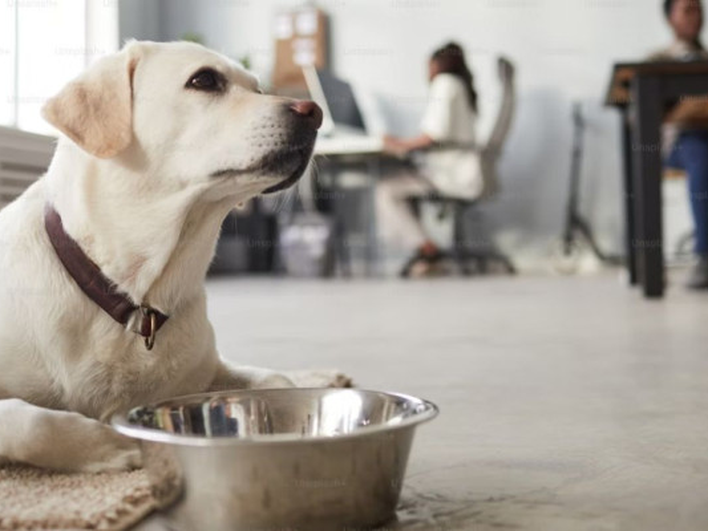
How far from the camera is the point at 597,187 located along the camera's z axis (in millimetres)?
6920

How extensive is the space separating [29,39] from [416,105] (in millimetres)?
3743

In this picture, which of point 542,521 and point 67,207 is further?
point 67,207

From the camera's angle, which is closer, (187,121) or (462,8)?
(187,121)

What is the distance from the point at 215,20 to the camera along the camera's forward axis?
7865 millimetres

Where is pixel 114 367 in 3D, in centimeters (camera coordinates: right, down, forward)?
(-32, 14, 114)

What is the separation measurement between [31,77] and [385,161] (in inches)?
112

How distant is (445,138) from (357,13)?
6.88 feet

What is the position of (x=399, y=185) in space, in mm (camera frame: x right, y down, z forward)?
(337, -599, 6322)

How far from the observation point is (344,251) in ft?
22.5

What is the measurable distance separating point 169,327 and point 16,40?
3.57m

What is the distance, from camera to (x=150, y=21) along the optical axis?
7.77 m

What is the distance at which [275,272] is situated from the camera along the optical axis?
23.5ft

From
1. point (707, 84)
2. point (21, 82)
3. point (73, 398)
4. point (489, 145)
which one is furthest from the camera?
point (489, 145)

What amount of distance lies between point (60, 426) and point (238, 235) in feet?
20.8

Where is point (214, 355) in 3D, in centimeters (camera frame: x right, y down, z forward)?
(-22, 14, 136)

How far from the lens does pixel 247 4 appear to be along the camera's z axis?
775cm

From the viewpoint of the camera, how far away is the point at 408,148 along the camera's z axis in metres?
5.99

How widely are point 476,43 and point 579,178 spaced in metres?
1.46

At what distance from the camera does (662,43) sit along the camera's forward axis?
6882 mm

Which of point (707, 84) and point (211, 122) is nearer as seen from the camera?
point (211, 122)

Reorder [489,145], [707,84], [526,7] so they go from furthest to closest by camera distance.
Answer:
[526,7] > [489,145] > [707,84]

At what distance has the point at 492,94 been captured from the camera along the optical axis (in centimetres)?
721
